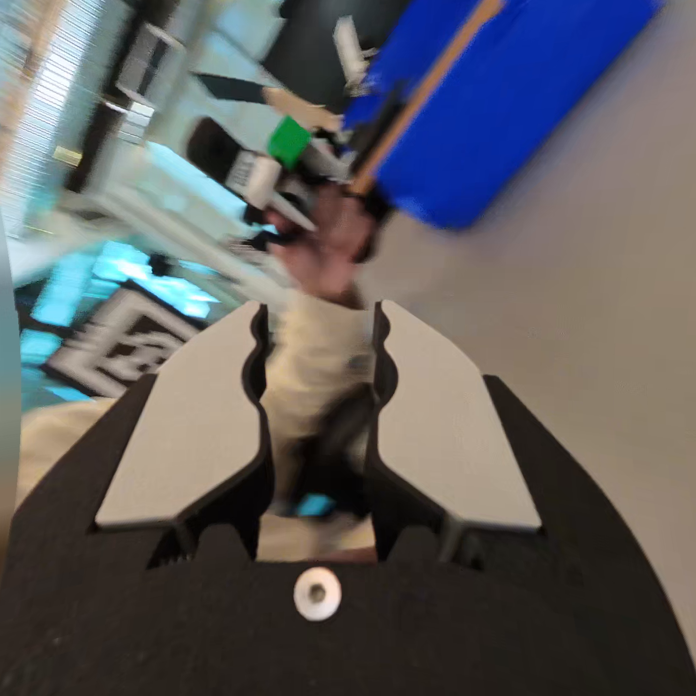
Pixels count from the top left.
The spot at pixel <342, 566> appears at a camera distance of 0.054m.
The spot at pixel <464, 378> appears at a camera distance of 0.094m.
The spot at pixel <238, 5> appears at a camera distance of 4.035m.
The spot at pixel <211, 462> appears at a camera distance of 0.070m.
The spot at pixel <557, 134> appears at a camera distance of 0.394m.
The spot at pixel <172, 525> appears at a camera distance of 0.061m.
